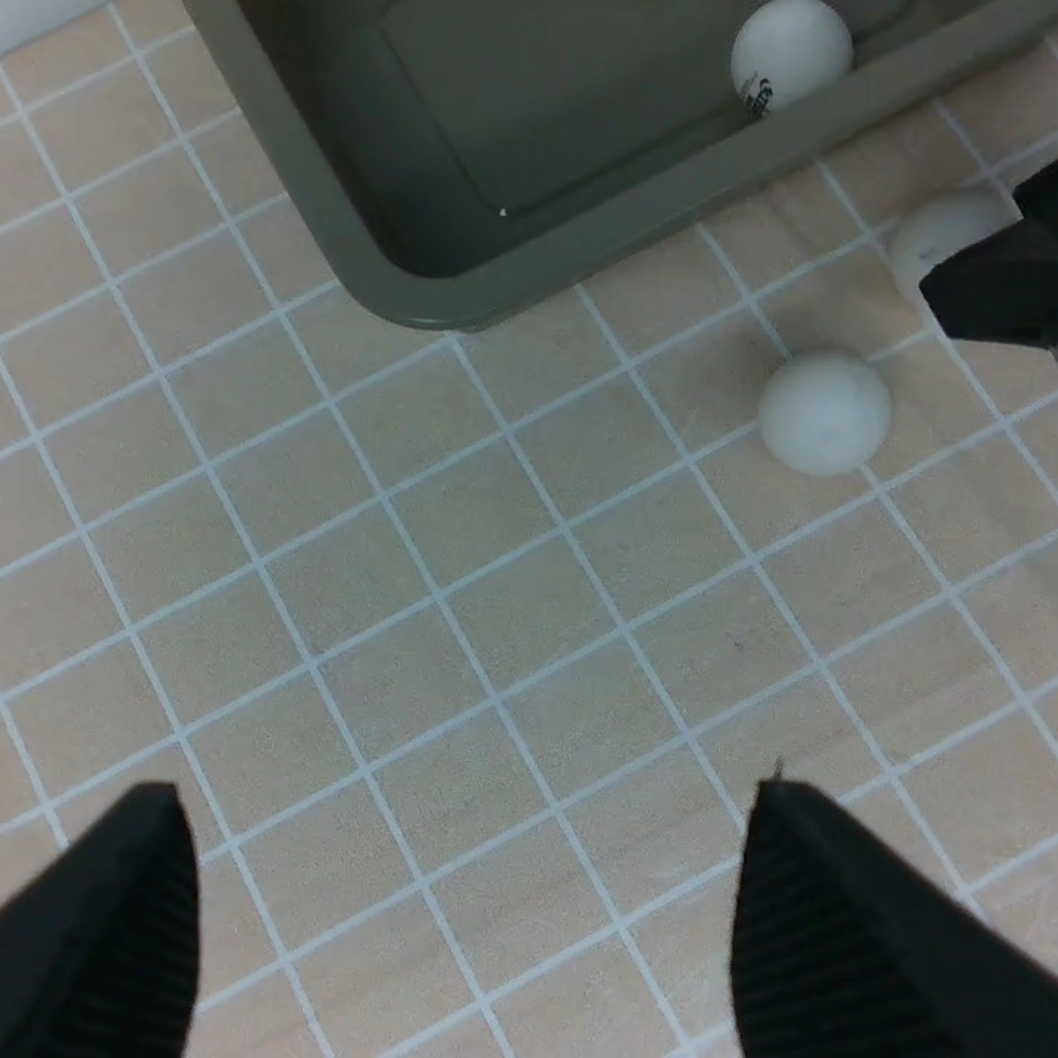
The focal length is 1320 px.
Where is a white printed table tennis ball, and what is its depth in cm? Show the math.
Position in the image: (823, 416)
Edges: (758, 412), (891, 412)
Apparent span = 891 - 758 = 133 px
Real span ≈ 3.9 cm
Depth = focal length · real span / apparent span = 1320 · 3.9 / 133 = 38.7 cm
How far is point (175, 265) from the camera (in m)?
0.476
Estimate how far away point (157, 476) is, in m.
0.456
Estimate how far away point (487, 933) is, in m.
0.408
